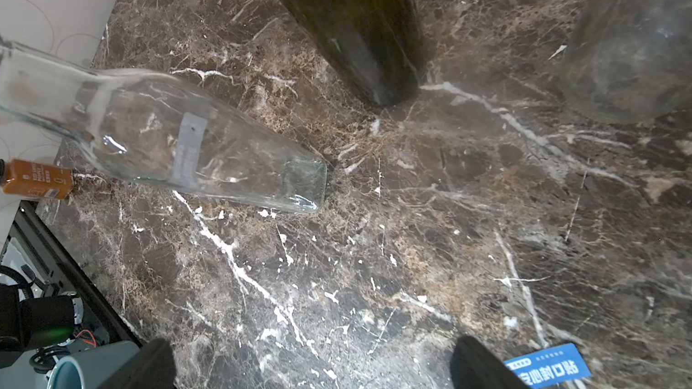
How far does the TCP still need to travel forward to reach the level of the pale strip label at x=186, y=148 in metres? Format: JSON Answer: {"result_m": 0.092}
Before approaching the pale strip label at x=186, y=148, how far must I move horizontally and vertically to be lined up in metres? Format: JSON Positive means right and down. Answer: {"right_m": -0.070, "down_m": -0.028}
